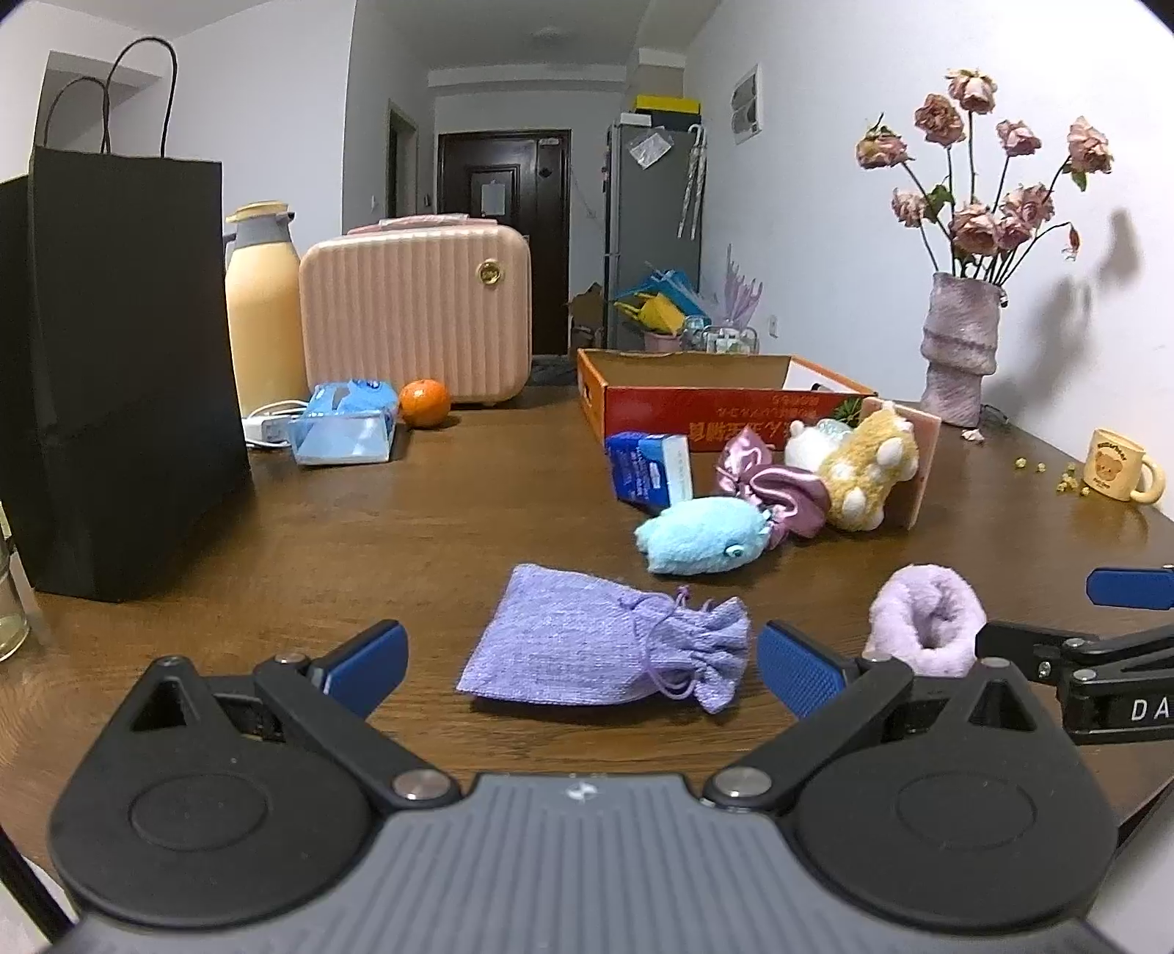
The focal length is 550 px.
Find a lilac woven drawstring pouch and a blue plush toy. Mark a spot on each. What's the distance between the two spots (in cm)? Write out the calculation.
Lilac woven drawstring pouch: at (564, 637), depth ≈ 24.6 cm
Blue plush toy: at (706, 534), depth ≈ 34.0 cm
Gap across the image ≈ 9.5 cm
Depth gap = 34.0 − 24.6 = 9.4 cm
Total distance = √(gap across the image² + depth gap²) = √(9.5² + 9.4²) = 13.4 cm
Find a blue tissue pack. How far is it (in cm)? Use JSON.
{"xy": [650, 465], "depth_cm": 40.8}
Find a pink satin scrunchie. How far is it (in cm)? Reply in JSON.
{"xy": [797, 501], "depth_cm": 38.6}
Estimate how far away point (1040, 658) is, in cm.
12.8
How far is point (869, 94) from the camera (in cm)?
109.9
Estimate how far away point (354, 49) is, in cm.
205.2
